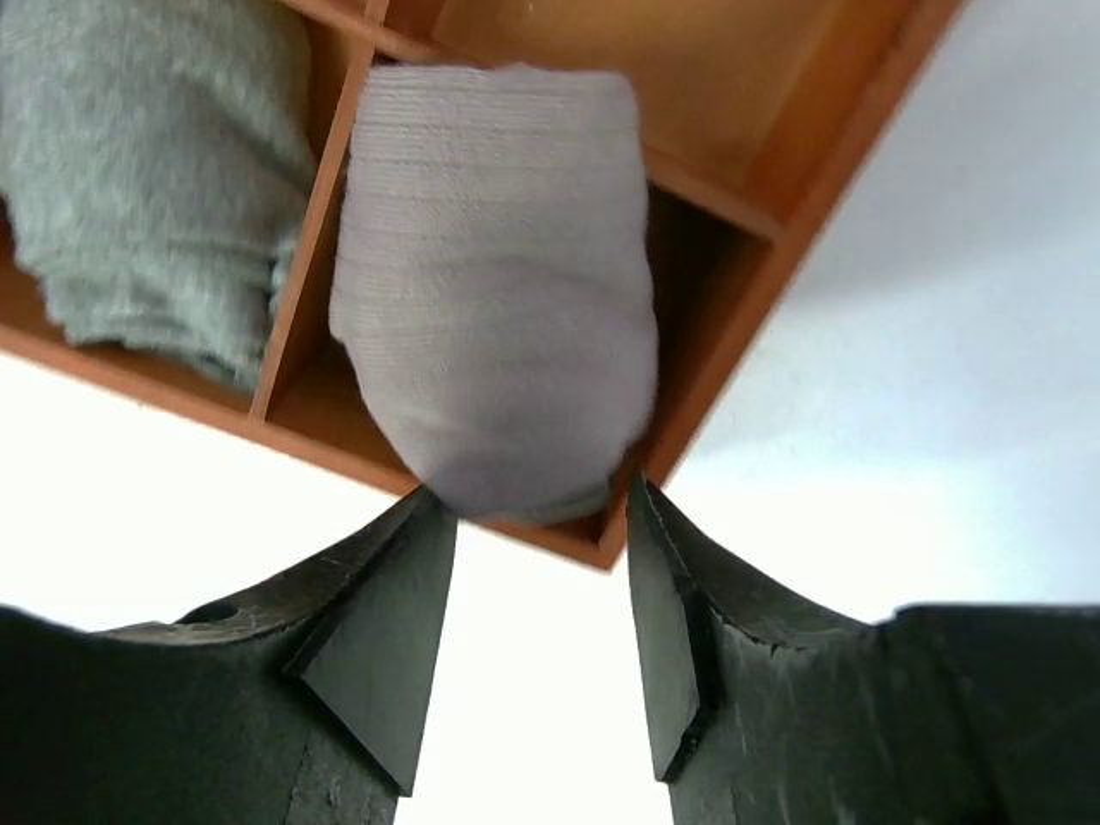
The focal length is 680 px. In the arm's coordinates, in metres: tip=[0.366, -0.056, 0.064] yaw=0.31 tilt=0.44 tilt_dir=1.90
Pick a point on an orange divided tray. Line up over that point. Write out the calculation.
Orange divided tray: at (174, 392)
Going straight down, the gripper lands at: (540, 493)
Gap right in the picture ≈ -0.080 m
Gap up in the picture ≈ 0.022 m
Picture right, in the arm's axes = (cos(yaw), sin(yaw)) = (cos(0.31), sin(0.31)) = (0.952, 0.305)
Picture up, in the arm's axes = (-sin(yaw), cos(yaw)) = (-0.305, 0.952)
Move = gap right × picture right + gap up × picture up = -0.080 × (0.952, 0.305) + 0.022 × (-0.305, 0.952) = (-0.083, -0.003) m
Target = tip + move = (0.366, -0.056) + (-0.083, -0.003) = (0.283, -0.059) m
Length of the move = √((-0.083)² + (-0.003)²) = 0.083 m
Lined up before the move (within 0.02 m)? 0.083 ≥ 0.02, so no
